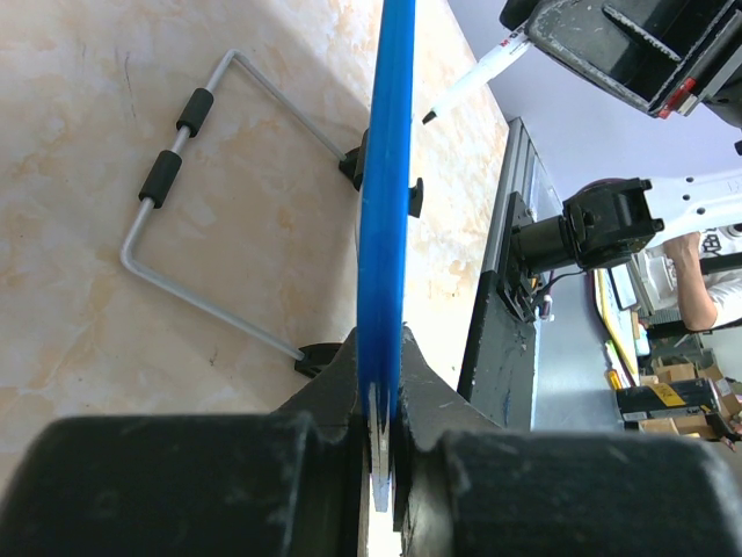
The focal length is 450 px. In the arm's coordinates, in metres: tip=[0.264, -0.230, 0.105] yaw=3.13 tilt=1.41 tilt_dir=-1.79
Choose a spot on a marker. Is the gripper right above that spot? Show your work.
Marker: pixel (514, 46)
Where the gripper would land: (220, 379)
Gap right in the image ≈ 0.033 m
Gap up in the image ≈ 0.129 m
Image right, in the arm's axes = (cos(yaw), sin(yaw)) = (cos(3.13), sin(3.13)) = (-1.000, 0.012)
Image up, in the arm's axes = (-sin(yaw), cos(yaw)) = (-0.012, -1.000)
Move = gap right × image right + gap up × image up = 0.033 × (-1.000, 0.012) + 0.129 × (-0.012, -1.000) = (-0.035, -0.129) m
Target = tip + move = (0.264, -0.230) + (-0.035, -0.129) = (0.229, -0.359) m
Distance to move = √((-0.035)² + (-0.129)²) = 0.134 m
Lined up (within 0.02 m)? 0.134 ≥ 0.02, so no
